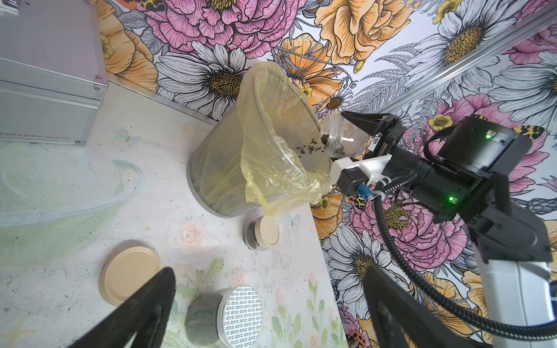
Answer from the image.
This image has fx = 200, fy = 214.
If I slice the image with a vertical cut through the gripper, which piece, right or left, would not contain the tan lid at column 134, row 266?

right

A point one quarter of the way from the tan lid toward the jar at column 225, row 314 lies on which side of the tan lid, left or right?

right

